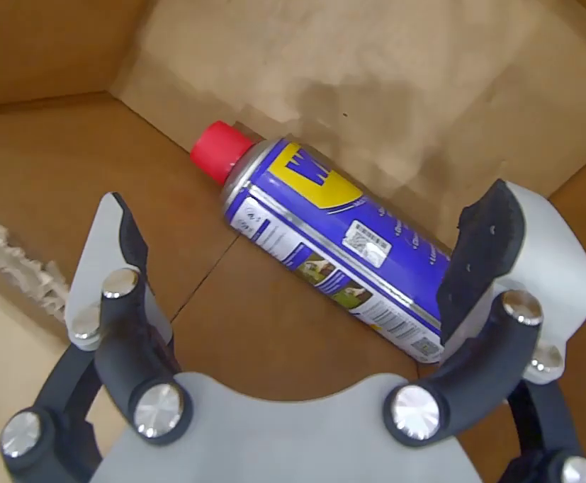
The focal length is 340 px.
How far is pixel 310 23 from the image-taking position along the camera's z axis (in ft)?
0.623

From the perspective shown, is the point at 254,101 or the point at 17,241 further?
the point at 254,101

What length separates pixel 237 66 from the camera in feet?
0.699

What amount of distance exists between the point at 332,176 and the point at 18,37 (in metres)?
0.175

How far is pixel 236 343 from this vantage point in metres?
0.179

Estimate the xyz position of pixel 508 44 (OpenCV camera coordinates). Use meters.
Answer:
(0.124, -0.111, 0.171)

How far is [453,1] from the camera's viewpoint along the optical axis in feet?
0.545

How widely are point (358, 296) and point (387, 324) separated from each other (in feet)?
0.085

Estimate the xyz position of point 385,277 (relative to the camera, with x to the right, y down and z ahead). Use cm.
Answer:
(4.9, 1.9, 19.1)

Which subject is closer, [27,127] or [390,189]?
[27,127]

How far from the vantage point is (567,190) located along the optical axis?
199 millimetres

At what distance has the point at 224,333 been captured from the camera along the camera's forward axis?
178mm

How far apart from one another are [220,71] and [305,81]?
60 mm

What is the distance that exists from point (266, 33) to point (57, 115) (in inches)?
5.42

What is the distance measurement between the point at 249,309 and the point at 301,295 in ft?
0.123

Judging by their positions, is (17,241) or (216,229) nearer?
(17,241)

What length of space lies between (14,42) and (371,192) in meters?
0.218

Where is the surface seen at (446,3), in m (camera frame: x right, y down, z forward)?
(0.088, -0.135, 0.167)

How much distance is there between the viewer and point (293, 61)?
20.4 centimetres

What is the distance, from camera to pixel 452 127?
0.658 ft

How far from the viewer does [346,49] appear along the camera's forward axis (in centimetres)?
19.2
